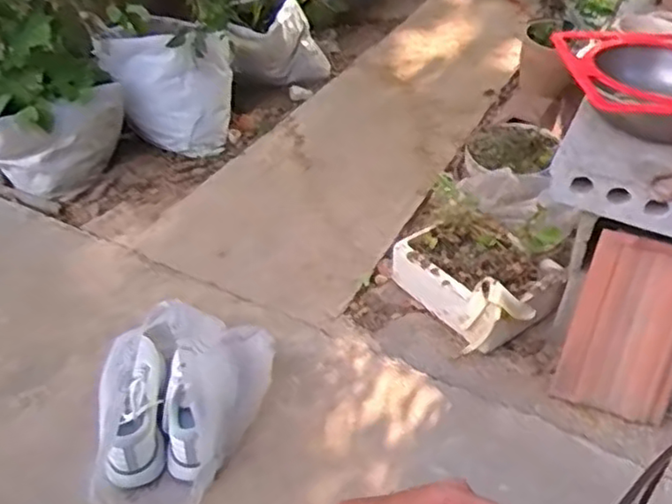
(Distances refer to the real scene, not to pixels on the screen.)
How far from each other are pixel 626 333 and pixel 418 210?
24.94 inches

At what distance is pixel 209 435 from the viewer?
103.9cm

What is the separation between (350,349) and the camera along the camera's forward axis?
1.31 m

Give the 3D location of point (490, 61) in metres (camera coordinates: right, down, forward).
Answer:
(0.553, -0.682, 2.268)

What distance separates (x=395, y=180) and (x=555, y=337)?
2.107 feet

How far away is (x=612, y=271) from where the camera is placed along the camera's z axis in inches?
44.44

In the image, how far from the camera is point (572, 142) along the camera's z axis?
1063 mm

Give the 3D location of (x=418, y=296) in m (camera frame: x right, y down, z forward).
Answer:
(0.179, 0.097, 1.379)

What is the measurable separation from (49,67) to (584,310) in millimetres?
1532

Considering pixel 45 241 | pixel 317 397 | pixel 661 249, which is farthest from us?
pixel 45 241

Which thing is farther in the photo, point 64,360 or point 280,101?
point 280,101

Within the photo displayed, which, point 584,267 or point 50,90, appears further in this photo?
point 50,90

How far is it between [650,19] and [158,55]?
127.1cm

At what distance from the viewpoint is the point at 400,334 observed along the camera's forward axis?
1361 millimetres

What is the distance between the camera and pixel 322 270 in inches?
57.25

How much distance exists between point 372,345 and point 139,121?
1020 millimetres

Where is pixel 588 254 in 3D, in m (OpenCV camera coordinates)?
(0.461, 0.004, 1.147)

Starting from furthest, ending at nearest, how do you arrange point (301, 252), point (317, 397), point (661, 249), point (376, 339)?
point (301, 252), point (376, 339), point (317, 397), point (661, 249)

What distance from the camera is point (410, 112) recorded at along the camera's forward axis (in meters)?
2.02

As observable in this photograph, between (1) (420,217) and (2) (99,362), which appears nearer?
(2) (99,362)

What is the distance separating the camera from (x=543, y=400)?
123.1 centimetres

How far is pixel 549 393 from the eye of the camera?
123.8cm

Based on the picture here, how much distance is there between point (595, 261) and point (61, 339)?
1.05 metres
